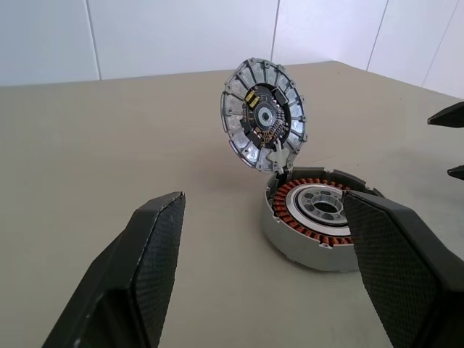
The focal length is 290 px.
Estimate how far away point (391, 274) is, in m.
0.073
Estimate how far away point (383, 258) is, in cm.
7.6
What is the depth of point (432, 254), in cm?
6.2
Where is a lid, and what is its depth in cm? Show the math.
Location: (263, 117)
Opposite edges: (264, 59), (264, 171)
Apparent size = 171 − 59 = 112 px
True size ≈ 9.1 cm
Depth = focal length × true size ÷ apparent size = 290 × 9.1 ÷ 112 = 23.6 cm
